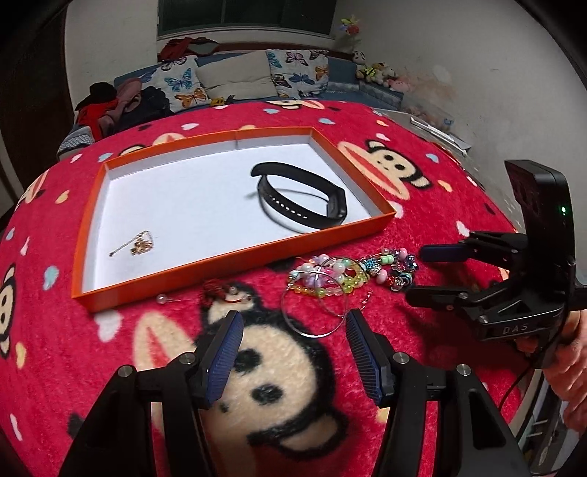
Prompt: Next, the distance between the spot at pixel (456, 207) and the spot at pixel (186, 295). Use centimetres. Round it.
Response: 38 centimeters

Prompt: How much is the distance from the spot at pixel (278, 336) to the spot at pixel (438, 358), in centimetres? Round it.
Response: 14 centimeters

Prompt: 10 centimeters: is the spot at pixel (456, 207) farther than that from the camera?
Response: yep

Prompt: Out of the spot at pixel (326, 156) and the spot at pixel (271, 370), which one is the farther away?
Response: the spot at pixel (326, 156)

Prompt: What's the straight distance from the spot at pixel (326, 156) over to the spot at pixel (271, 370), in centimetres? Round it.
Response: 27 centimeters

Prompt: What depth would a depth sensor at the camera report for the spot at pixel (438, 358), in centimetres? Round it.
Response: 15 centimeters

